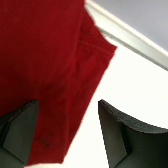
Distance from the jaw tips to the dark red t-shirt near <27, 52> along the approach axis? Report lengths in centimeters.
2.8 cm
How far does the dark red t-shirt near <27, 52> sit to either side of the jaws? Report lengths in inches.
left by 1.6 in
